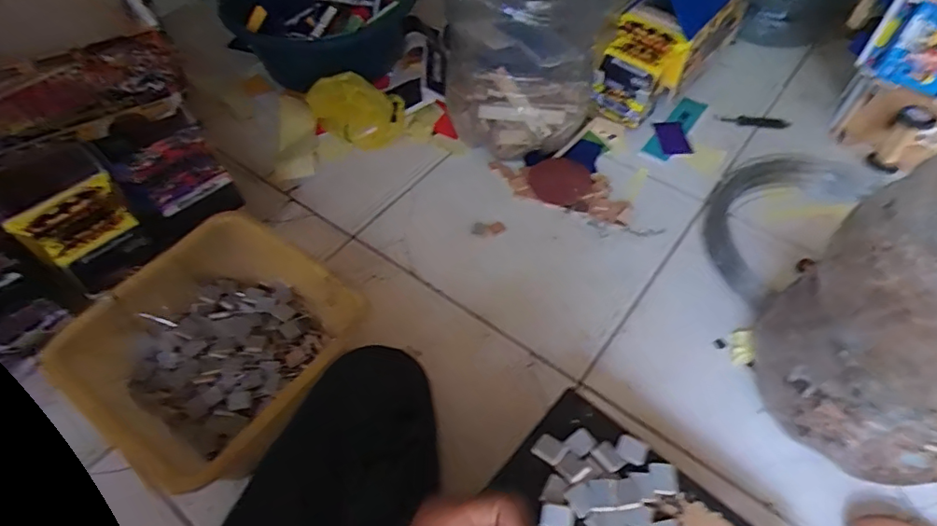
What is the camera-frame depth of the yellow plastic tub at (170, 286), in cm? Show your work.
Opposite edges: (112, 446), (305, 253)
True size across the view ≈ 32.2 cm
Size in the image = sqrt((305 - 112)^2 + (446 - 253)^2) = 273 px
Focal length ≈ 550 px
Depth = focal length * true size / size in the image = 550 * 32.2 / 273 = 64.9 cm
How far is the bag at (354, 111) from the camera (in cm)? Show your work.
Opposite edges: (311, 86), (400, 136)
True size across the view ≈ 17.7 cm
Size in the image = sqrt((400 - 311)^2 + (136 - 86)^2) = 102 px
Depth = focal length * true size / size in the image = 550 * 17.7 / 102 = 95.4 cm
